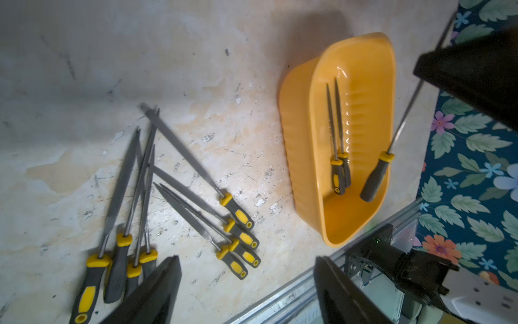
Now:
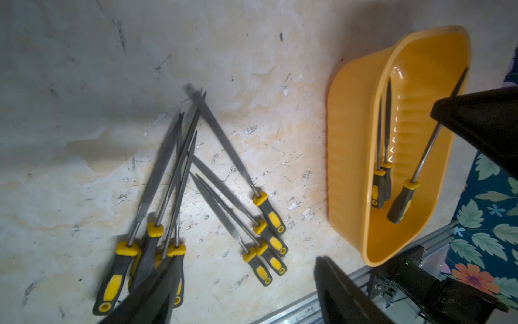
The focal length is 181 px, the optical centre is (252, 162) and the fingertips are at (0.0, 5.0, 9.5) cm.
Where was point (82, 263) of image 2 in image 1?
[54, 281]
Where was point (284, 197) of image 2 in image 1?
[250, 195]
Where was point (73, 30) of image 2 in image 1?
[20, 67]
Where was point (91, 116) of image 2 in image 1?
[48, 142]
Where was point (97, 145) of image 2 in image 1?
[58, 168]
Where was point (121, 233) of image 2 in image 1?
[90, 247]
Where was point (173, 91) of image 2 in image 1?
[127, 111]
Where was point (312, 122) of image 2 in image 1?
[267, 125]
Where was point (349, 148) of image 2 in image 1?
[299, 145]
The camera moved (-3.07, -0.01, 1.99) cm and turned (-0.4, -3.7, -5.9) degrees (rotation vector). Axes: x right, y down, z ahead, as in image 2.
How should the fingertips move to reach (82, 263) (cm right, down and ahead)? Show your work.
Same point in image 1: (54, 281)
Lens distortion: small
Corrected for the turn = (54, 281) rotated by (0.4, 3.7, 5.9) degrees = (69, 253)
Disparity in x = 69 - 82 = -13 px
Pixels from centre = 69 - 252 = -183 px
Depth = (focal length * move right - pixels from centre * move ahead) / disparity = (181 * (-3.07) - (-183) * 1.99) / (-13) = (-555.67 - (-364.17)) / (-13) = -191.5 / (-13) = 14.7 cm
Right of the camera ≈ -13.8 cm
Down from the camera ≈ 7.7 cm
From the fingertips = (right, down, depth) - fingertips = (-13.8, 7.7, 14.7) - (0.0, 5.0, 9.5) = (-13.8, 2.7, 5.2) cm
Would closing now pinch that exact spot? no
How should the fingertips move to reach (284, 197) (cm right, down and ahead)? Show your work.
Same point in image 1: (250, 195)
Lens distortion: small
Corrected for the turn = (250, 195) rotated by (0.4, 3.7, 5.9) degrees = (258, 194)
Disparity in x = 258 - 284 = -26 px
Pixels from centre = 258 - 252 = 6 px
Depth = (focal length * move right - pixels from centre * move ahead) / disparity = (181 * (-3.07) - 6 * 1.99) / (-26) = (-555.67 - 11.94) / (-26) = -567.61 / (-26) = 21.8 cm
Right of the camera ≈ 3.9 cm
Down from the camera ≈ 3.9 cm
From the fingertips = (right, down, depth) - fingertips = (3.9, 3.9, 21.8) - (0.0, 5.0, 9.5) = (3.9, -1.1, 12.3) cm
Would closing now pinch that exact spot? no
